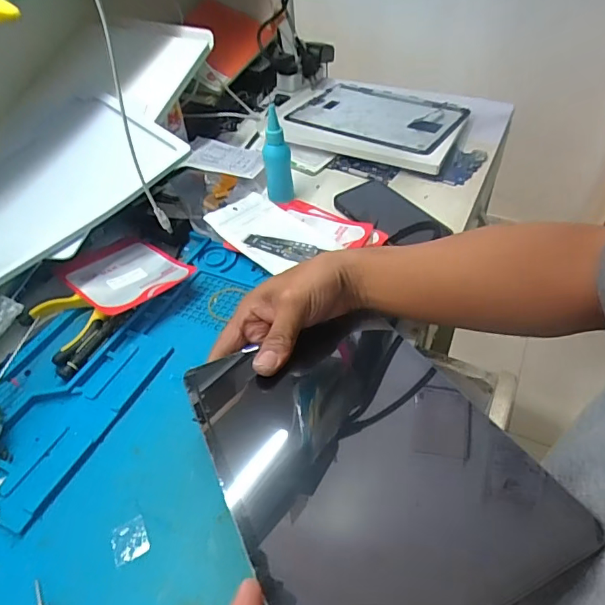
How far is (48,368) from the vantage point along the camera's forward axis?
0.461 metres

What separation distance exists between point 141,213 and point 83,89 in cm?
19.1

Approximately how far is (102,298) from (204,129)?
0.370 meters

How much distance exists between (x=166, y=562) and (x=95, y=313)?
25.3 centimetres

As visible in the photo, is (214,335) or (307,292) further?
(214,335)

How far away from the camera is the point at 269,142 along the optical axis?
0.581 meters

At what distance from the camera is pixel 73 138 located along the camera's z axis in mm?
676

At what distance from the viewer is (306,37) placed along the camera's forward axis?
1.211 m

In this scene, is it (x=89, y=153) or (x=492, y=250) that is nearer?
(x=492, y=250)

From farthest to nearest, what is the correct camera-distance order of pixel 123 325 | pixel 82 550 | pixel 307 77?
pixel 307 77, pixel 123 325, pixel 82 550

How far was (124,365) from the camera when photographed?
453mm

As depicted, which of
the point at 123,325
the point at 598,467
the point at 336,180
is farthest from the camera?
the point at 336,180

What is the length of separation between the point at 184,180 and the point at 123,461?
1.272 ft

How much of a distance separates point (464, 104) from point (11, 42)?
63.9 cm

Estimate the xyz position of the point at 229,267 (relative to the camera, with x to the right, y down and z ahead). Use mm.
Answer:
(-84, -41, 545)

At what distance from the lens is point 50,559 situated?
13.41 inches

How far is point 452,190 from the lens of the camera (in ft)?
2.082

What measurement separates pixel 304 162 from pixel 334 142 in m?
0.057

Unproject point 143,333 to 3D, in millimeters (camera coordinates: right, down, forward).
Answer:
(-161, 32, 480)

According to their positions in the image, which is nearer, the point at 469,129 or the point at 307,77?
the point at 469,129

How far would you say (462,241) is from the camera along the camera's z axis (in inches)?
16.56

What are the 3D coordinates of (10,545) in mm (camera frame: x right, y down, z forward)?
(-214, 178, 348)

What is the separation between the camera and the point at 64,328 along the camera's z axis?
496 millimetres
